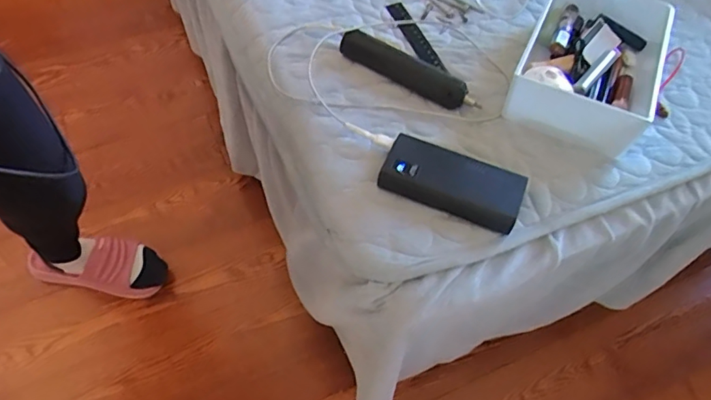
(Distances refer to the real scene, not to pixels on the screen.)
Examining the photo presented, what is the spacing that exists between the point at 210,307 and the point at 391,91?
55.9cm

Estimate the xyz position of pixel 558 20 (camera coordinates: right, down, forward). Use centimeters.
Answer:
(26.2, -23.1, 66.1)

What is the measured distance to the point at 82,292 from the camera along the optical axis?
37.07 inches

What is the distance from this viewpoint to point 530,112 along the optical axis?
583 mm

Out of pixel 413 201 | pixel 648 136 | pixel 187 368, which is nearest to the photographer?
pixel 413 201

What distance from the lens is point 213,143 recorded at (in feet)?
3.652

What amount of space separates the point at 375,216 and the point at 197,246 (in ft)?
1.970

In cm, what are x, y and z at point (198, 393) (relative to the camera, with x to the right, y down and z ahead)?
(-26.6, 32.6, 86.2)

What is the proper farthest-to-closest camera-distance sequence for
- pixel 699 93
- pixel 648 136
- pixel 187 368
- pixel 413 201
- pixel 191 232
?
pixel 191 232 → pixel 187 368 → pixel 699 93 → pixel 648 136 → pixel 413 201

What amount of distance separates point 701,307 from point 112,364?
3.521 ft

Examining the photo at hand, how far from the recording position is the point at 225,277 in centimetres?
97.2

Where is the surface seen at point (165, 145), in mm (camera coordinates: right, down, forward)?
(-405, -116, 1094)

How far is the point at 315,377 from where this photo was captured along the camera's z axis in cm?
87.7

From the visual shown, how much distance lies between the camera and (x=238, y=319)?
0.928 m

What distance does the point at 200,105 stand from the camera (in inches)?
45.26

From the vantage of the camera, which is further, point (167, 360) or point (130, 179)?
point (130, 179)

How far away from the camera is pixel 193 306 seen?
3.095 feet

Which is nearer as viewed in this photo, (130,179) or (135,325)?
(135,325)

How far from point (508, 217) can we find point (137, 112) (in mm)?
908

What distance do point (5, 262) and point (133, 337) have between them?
0.933 feet

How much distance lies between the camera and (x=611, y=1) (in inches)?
26.71

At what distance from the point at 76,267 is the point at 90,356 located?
0.514 ft

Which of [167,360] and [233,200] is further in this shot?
[233,200]
